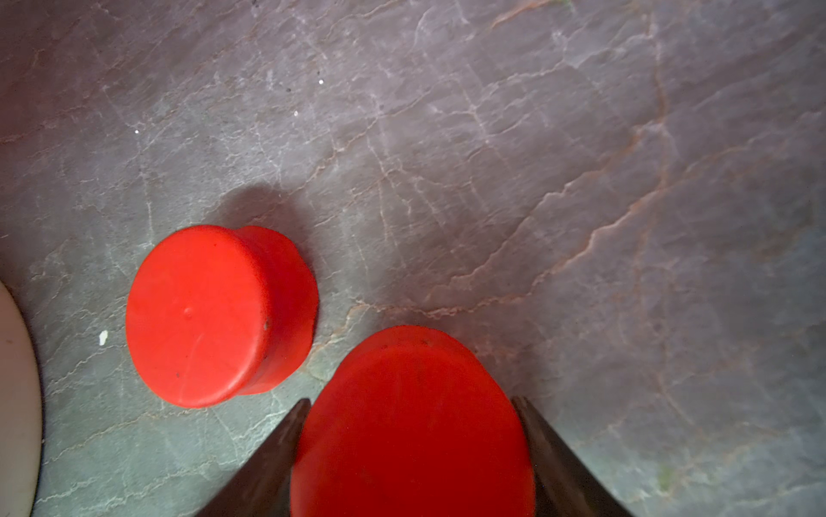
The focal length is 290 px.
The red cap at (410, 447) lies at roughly 66 millimetres from the camera.
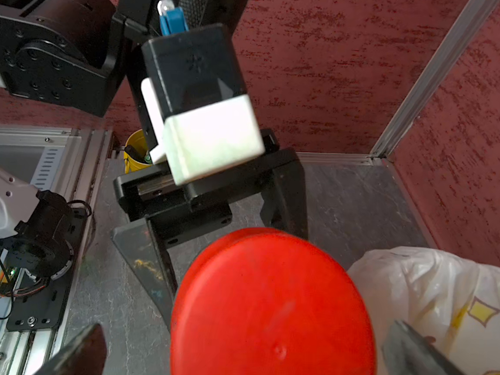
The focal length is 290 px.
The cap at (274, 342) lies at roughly 83 millimetres from the camera.
